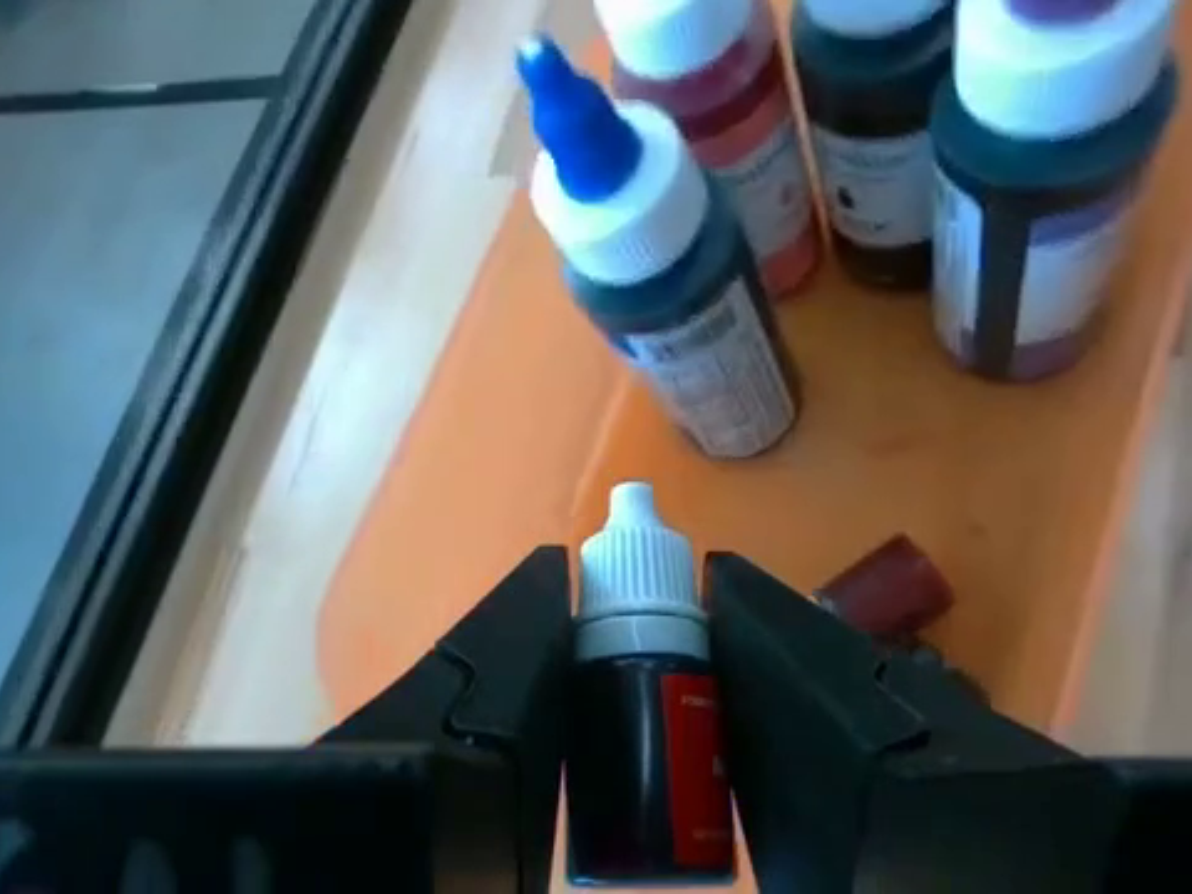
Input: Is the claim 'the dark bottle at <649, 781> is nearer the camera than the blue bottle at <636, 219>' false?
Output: No.
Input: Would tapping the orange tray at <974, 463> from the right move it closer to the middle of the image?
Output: Yes.
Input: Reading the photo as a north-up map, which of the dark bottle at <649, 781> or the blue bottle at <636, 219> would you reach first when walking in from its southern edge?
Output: The dark bottle.
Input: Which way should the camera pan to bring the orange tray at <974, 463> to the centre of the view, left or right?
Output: Right.
